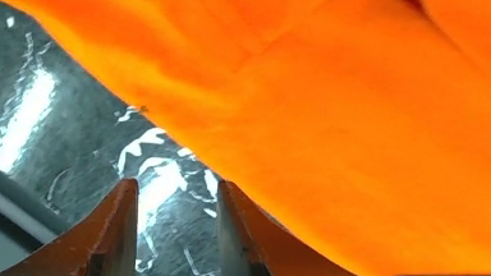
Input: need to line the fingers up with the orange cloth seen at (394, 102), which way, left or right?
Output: right
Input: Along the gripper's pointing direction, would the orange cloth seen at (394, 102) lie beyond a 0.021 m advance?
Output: yes
